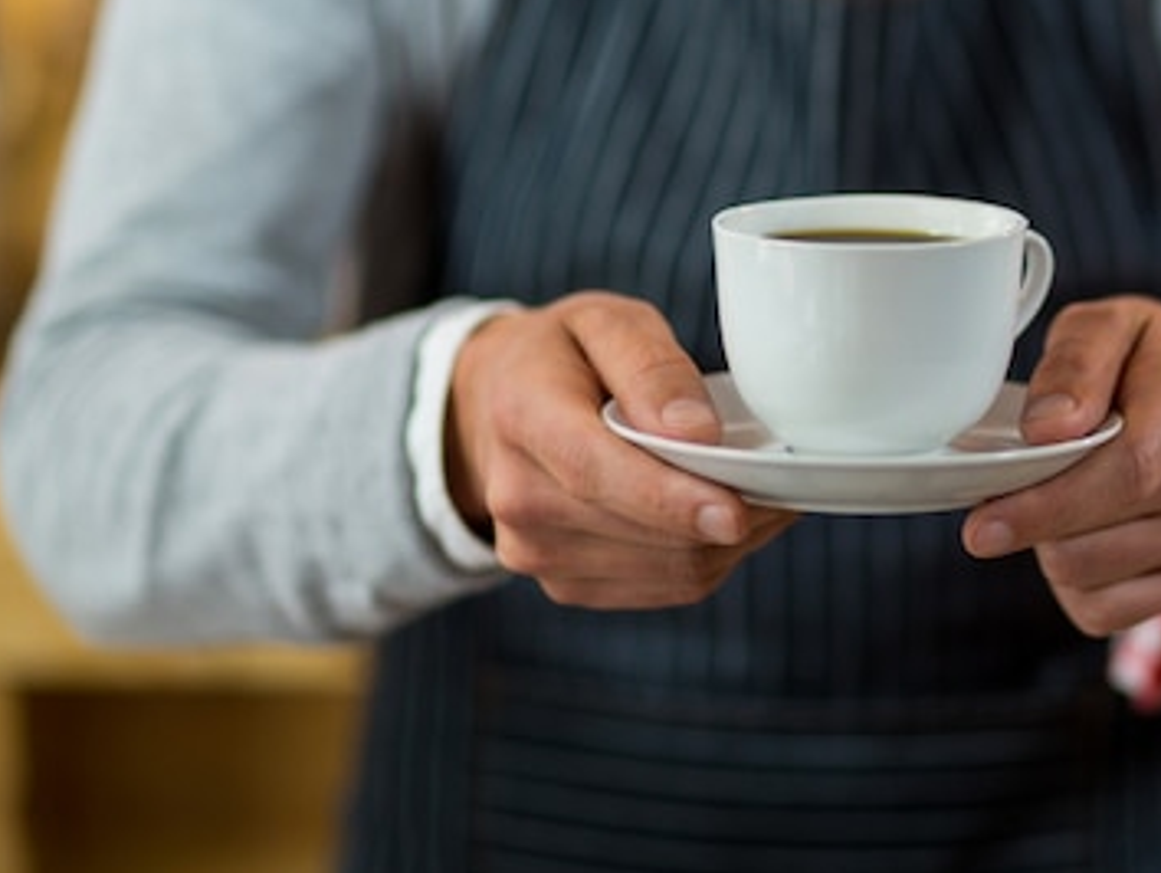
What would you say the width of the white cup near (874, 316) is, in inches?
4in
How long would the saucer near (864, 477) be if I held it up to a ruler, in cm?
14cm
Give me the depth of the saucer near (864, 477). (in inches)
49in
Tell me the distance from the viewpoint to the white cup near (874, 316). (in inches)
50in
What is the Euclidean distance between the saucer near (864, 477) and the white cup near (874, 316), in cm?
5cm
